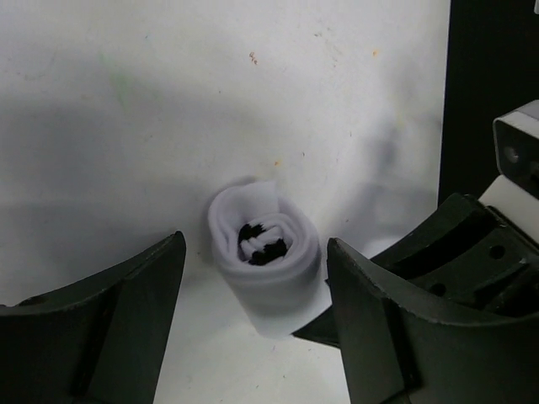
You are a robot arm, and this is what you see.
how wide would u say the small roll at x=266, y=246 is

5.1 cm

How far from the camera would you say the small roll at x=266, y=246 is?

16.6 cm

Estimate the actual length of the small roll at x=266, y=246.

8.5 cm

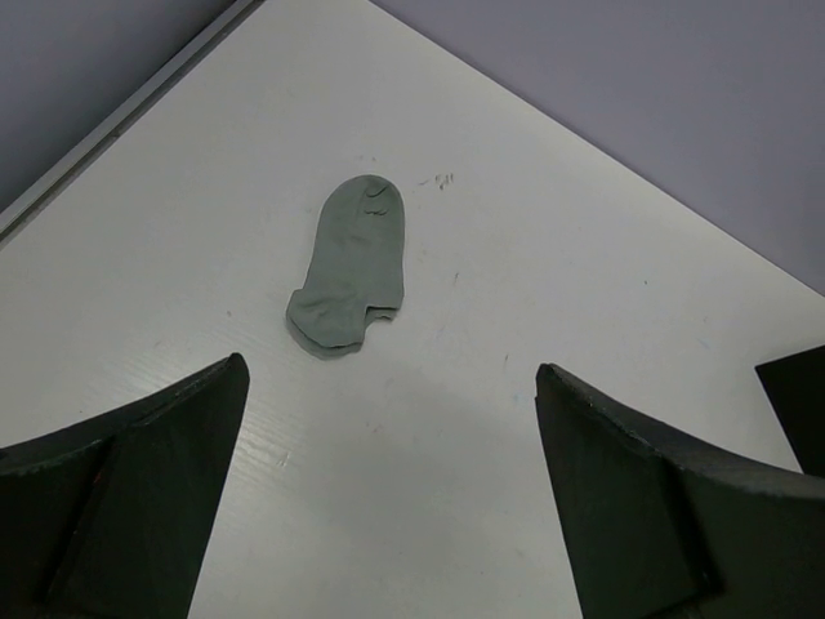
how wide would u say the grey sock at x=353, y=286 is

7.9 cm

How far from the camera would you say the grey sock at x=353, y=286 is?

40.8 cm

